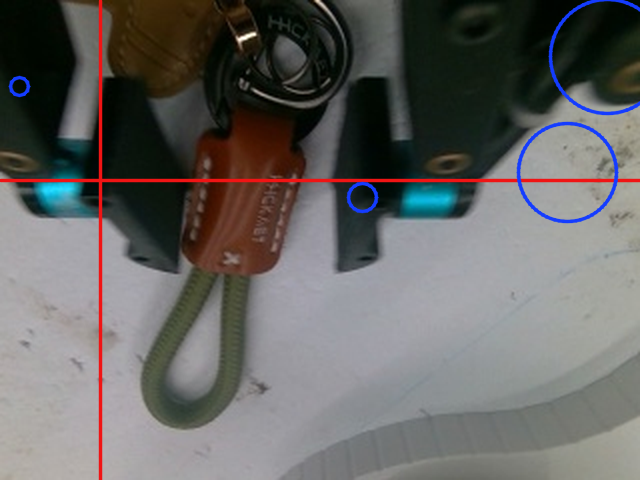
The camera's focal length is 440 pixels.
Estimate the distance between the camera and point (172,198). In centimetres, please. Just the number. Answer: 9.4
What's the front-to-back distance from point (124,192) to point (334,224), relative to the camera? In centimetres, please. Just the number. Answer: 4.3
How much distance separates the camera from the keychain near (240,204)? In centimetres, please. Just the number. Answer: 9.7
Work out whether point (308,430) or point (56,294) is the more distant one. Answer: point (308,430)
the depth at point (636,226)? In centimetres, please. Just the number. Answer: 12.1
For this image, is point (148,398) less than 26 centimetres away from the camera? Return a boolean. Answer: True
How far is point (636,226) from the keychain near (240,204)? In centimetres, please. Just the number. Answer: 10.6
